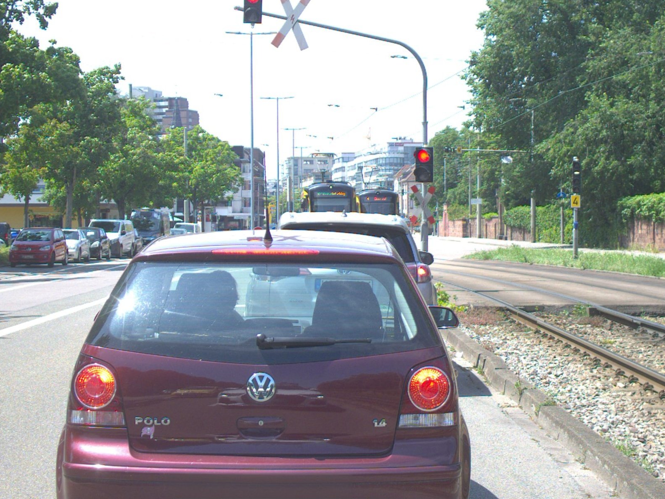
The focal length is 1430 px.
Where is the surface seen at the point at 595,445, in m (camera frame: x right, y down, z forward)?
(1.71, 1.27, 9.32)

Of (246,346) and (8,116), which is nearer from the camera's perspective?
(246,346)

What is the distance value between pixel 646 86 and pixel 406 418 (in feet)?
219

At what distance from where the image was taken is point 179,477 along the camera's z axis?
16.9 feet

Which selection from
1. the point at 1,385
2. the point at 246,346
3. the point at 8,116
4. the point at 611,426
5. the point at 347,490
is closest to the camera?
the point at 347,490

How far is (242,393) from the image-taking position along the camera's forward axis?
16.8 ft

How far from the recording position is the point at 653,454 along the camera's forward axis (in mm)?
9589

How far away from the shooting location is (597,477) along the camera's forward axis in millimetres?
8987

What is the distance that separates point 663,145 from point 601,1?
10586mm

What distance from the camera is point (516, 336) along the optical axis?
66.1ft

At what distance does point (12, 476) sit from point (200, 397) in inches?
145

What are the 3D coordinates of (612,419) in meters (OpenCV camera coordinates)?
(2.24, 1.34, 11.43)

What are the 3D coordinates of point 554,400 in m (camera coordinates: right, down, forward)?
(1.82, 1.23, 11.74)

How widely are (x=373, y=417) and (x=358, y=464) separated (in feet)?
0.62

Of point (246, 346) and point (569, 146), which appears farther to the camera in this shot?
point (569, 146)

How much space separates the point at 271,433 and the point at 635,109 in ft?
208

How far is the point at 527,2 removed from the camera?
235 ft

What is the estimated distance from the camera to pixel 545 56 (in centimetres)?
7204

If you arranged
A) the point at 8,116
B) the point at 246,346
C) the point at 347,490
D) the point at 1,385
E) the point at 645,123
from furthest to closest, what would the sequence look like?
the point at 645,123 > the point at 8,116 > the point at 1,385 > the point at 246,346 > the point at 347,490

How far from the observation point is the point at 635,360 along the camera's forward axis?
16.5 metres

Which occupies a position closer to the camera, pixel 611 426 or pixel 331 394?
pixel 331 394

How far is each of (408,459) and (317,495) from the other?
14.5 inches

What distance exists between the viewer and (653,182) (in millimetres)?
70359
